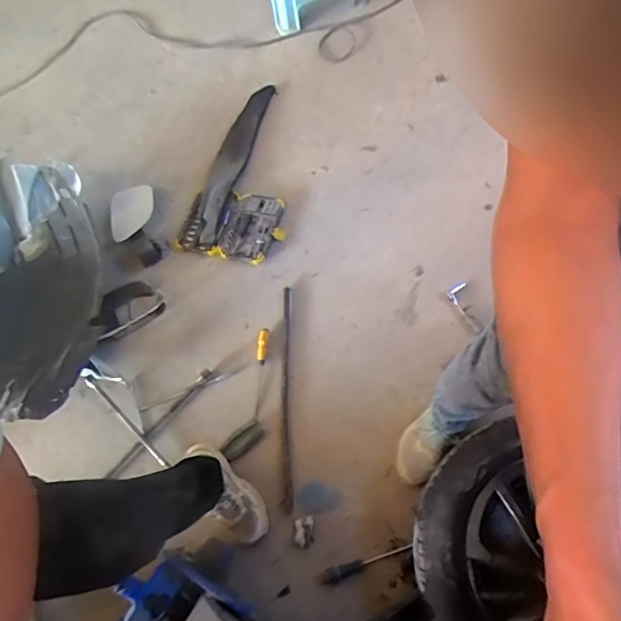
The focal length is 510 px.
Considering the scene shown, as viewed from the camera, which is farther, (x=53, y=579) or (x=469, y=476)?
(x=469, y=476)

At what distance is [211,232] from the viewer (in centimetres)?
164.7

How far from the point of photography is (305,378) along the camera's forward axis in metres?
1.418

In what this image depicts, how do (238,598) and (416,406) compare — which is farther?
(416,406)

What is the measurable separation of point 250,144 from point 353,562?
1373 mm

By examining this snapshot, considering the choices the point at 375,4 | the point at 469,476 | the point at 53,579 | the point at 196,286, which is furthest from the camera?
the point at 375,4

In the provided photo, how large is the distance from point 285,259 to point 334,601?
947mm

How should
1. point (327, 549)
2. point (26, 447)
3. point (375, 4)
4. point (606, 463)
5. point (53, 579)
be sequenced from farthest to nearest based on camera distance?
point (375, 4), point (26, 447), point (327, 549), point (53, 579), point (606, 463)

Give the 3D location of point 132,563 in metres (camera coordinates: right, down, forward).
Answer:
(-0.302, 0.431, 0.861)

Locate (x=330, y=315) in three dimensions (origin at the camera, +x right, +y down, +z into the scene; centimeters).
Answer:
(5.8, 1.6, 149.2)

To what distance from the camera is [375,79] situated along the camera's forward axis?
1.923m

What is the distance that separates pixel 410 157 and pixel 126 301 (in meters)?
1.046

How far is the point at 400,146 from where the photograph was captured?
1.739 metres

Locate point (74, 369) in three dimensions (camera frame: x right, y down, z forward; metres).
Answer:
(-0.663, 0.165, 1.421)

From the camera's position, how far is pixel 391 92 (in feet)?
6.143

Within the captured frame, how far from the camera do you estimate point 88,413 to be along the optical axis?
4.922 feet

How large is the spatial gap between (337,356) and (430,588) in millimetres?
621

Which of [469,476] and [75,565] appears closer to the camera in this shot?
[75,565]

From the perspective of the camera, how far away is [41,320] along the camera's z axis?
1.575m

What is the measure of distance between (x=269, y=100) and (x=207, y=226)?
0.599 metres

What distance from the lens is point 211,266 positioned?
1627 millimetres

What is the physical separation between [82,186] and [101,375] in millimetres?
681

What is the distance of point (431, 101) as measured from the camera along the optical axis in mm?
1821
